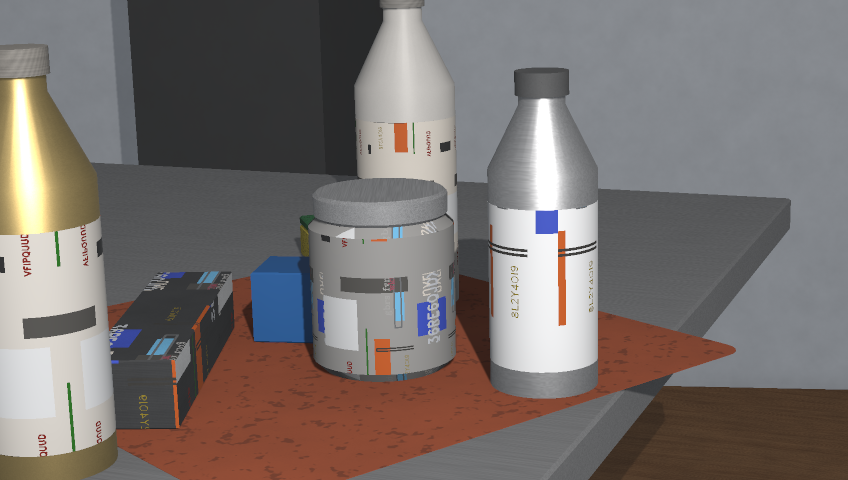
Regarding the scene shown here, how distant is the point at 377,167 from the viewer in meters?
0.999

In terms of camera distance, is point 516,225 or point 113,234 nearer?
point 516,225

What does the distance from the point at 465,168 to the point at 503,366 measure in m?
2.391

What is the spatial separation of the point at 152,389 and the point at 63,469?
80 millimetres

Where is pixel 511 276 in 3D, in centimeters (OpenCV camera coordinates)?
(4.8, 2.0, 82.3)

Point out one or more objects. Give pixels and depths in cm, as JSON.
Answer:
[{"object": "bottle", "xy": [543, 246], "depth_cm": 81.2}, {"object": "box", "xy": [169, 347], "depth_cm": 81.2}]

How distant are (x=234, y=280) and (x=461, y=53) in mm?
2111

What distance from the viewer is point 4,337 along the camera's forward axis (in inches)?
27.96

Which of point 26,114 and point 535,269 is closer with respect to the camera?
point 26,114

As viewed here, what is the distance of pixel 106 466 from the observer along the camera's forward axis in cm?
74.5

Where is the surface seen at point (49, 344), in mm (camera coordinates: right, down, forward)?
(-177, 49, 712)

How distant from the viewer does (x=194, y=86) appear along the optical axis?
220.4cm

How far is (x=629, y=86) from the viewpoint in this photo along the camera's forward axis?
3131 mm

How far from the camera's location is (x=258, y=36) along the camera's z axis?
7.039 feet

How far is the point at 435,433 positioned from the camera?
30.80 inches

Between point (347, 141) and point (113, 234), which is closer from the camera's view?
point (113, 234)

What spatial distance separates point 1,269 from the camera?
70.2 centimetres

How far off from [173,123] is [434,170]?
1296mm
